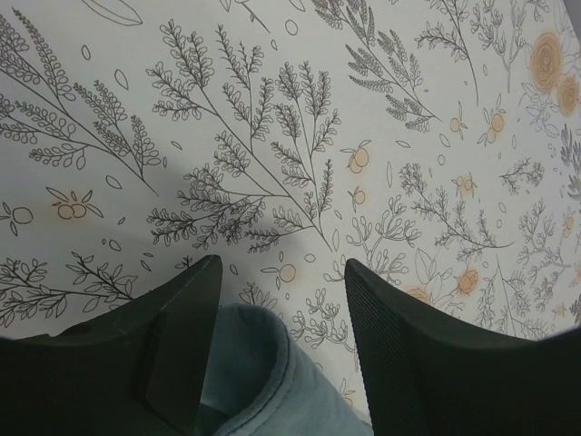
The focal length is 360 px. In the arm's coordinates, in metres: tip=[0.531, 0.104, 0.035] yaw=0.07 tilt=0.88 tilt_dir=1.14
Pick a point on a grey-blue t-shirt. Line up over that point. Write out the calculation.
Grey-blue t-shirt: pixel (264, 382)
Where the gripper would land: (262, 256)
Gap right in the picture ≈ -0.013 m
Gap up in the picture ≈ -0.044 m
Picture right, in the arm's axes = (cos(yaw), sin(yaw)) = (cos(0.07), sin(0.07)) = (0.998, 0.070)
Picture up, in the arm's axes = (-sin(yaw), cos(yaw)) = (-0.070, 0.998)
Move = gap right × picture right + gap up × picture up = -0.013 × (0.998, 0.070) + (-0.044) × (-0.070, 0.998) = (-0.010, -0.045) m
New position = tip + move = (0.531, 0.104) + (-0.010, -0.045) = (0.521, 0.059) m
Distance to move = √((-0.010)² + (-0.045)²) = 0.046 m
Already lined up (within 0.02 m)? 0.046 ≥ 0.02, so no
